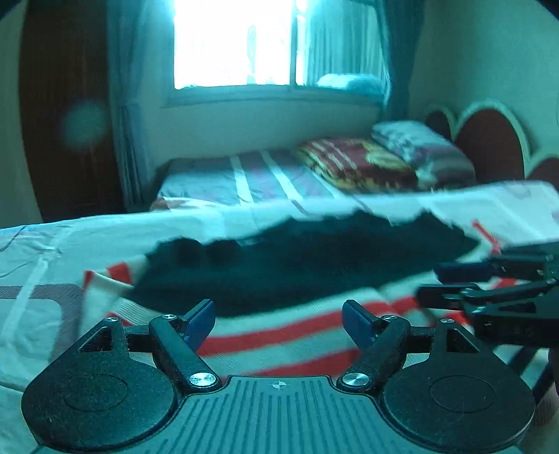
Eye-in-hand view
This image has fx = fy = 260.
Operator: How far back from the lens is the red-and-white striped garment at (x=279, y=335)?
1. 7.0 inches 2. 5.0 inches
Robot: 1.
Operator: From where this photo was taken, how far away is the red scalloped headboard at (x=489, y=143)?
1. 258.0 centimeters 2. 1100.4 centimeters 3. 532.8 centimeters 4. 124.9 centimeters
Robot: 4.
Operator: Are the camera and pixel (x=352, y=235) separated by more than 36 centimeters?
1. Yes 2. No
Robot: 2.
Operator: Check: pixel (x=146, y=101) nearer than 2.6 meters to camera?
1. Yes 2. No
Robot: 1.
